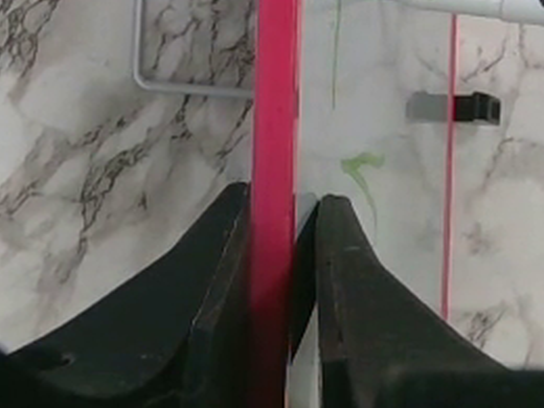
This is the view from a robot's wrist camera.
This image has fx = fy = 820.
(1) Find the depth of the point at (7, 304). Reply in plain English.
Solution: Estimated at 35.6 centimetres.
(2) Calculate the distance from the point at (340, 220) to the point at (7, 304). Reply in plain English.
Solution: About 26.4 centimetres apart.
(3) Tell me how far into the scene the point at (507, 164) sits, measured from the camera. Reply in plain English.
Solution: It's about 41.6 centimetres away.
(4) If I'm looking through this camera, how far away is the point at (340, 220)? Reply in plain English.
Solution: I'd say 12.6 centimetres.
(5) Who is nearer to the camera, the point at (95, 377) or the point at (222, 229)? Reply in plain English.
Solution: The closer one is the point at (95, 377).
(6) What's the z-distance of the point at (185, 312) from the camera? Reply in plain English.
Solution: I'd estimate 9.1 centimetres.
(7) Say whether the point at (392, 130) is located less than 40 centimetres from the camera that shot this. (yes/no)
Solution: Yes
